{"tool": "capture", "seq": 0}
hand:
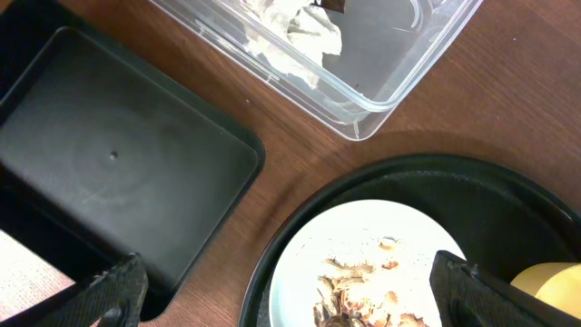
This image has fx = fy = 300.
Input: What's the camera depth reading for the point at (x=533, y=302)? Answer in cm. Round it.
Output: 6cm
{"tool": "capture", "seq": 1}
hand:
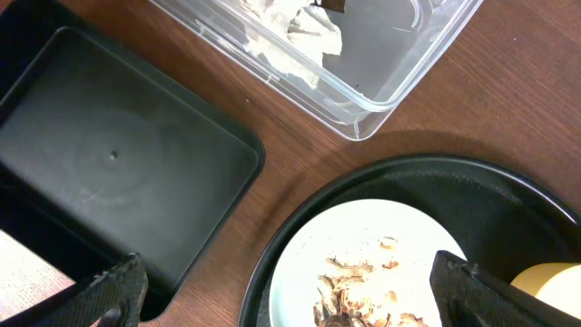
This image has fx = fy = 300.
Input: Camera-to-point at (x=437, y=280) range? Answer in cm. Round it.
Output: 9cm
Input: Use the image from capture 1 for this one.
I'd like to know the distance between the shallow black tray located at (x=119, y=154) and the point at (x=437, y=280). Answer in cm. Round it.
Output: 30cm
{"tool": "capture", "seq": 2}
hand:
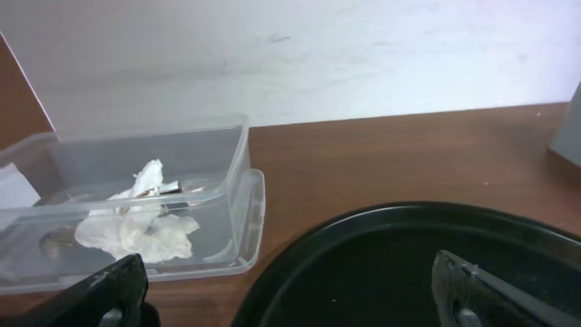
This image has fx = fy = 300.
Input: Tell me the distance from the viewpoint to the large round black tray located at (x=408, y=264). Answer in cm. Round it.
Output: 29cm
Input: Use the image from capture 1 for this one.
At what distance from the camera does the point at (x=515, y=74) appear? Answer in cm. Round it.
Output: 31cm
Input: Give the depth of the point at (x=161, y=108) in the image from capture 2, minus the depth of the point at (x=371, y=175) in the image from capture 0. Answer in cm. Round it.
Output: 31cm
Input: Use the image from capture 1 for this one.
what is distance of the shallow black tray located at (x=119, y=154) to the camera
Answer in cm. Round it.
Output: 29cm
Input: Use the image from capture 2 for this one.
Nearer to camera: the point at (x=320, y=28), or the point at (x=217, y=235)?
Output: the point at (x=217, y=235)
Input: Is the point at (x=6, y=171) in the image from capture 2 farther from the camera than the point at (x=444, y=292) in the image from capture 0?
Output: yes
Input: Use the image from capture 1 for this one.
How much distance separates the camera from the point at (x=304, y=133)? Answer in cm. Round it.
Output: 30cm
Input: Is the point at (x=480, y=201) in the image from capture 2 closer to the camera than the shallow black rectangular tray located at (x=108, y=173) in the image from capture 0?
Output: no
